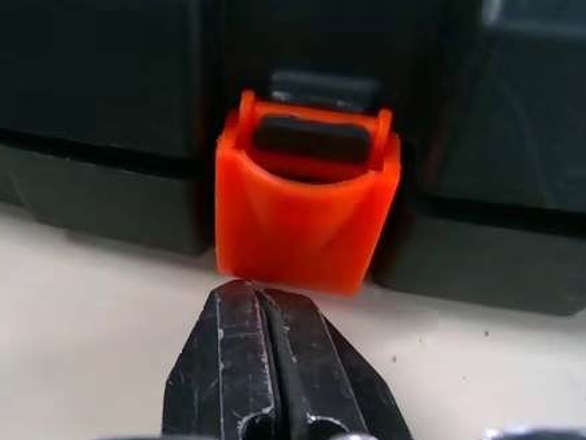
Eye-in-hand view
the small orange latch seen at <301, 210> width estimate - 2.6 cm.
